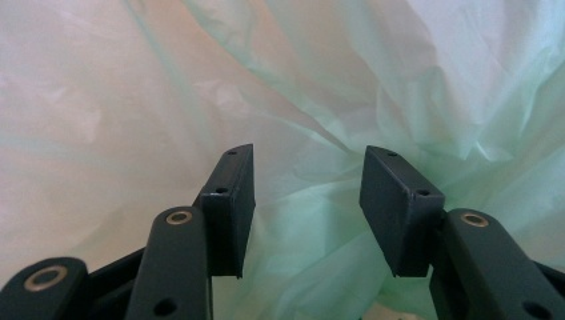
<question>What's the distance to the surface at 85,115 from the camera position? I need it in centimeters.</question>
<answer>Around 21.0 cm.</answer>
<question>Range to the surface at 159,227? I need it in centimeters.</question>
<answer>The camera is 6.8 cm from the surface at 159,227.</answer>
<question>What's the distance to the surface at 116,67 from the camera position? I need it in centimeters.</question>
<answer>Somewhere near 21.1 cm.</answer>
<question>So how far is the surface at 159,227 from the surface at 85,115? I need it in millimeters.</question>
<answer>Close to 189 mm.</answer>
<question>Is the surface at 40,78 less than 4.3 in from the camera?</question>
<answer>Nope</answer>
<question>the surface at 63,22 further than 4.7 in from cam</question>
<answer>Yep</answer>
